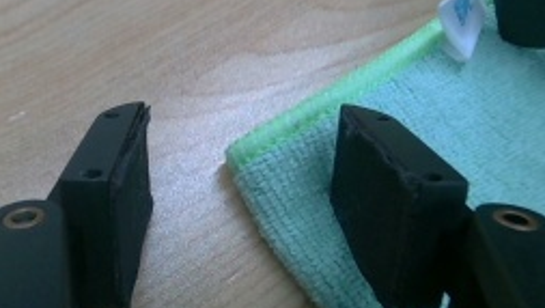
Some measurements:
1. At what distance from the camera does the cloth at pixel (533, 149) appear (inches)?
4.9
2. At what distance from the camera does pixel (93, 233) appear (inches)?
2.8
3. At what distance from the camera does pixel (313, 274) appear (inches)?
3.9
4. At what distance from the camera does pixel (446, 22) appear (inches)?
4.8
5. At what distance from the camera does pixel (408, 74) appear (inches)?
4.9
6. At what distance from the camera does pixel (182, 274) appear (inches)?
4.1
